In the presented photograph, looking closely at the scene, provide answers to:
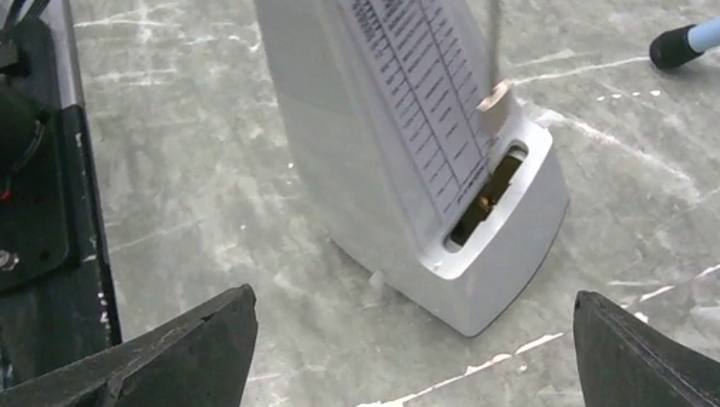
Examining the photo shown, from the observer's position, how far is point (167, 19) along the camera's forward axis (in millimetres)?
445

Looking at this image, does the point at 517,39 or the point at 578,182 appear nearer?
the point at 578,182

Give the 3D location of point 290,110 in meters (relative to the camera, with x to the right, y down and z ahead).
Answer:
(-0.022, -0.031, 0.210)

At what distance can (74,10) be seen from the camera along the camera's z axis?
473 millimetres

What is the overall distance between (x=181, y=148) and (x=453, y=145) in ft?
0.74

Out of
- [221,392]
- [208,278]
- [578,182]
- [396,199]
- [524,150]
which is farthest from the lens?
[208,278]

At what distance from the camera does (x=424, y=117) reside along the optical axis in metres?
0.20

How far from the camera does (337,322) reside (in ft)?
1.05

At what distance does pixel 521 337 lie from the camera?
291 millimetres

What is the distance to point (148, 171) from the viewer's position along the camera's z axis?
15.50 inches

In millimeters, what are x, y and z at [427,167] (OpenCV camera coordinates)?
(24, -13, 217)

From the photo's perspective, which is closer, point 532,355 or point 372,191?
point 372,191

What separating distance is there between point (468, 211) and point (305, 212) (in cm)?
12.5

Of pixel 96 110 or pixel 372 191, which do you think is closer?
pixel 372 191

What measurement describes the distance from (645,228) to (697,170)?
43mm

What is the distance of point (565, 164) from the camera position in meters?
0.32

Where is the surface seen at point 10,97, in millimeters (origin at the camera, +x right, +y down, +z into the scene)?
(-203, -62, 390)

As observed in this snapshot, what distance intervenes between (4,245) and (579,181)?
1.090 feet

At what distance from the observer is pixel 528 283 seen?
11.86 inches

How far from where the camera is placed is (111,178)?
1.310ft

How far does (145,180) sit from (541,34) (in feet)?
0.83

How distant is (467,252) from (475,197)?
23 mm

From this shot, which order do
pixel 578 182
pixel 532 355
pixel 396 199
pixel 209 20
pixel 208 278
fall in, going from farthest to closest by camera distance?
pixel 209 20 > pixel 208 278 > pixel 578 182 > pixel 532 355 > pixel 396 199
